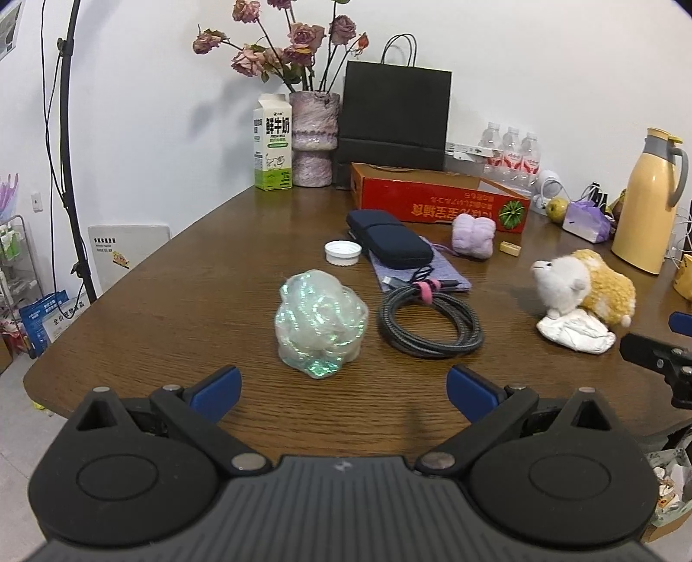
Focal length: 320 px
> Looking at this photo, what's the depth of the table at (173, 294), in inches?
approximately 11.4 inches
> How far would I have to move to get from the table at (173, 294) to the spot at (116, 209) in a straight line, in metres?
approximately 0.947 metres
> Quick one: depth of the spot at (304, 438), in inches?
approximately 6.5 inches
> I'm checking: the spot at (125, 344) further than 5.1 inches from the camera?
yes
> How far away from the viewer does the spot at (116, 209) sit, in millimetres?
approximately 920 millimetres
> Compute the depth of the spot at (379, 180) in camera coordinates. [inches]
approximately 19.6 inches
